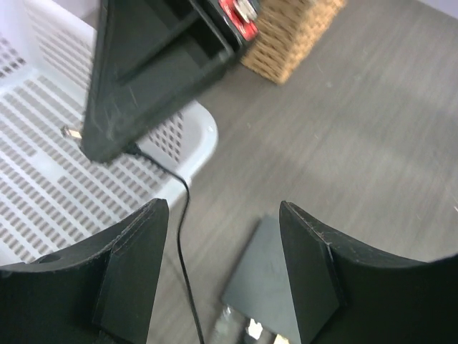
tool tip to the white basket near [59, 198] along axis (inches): 4.0
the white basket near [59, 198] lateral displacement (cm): left: 19.0
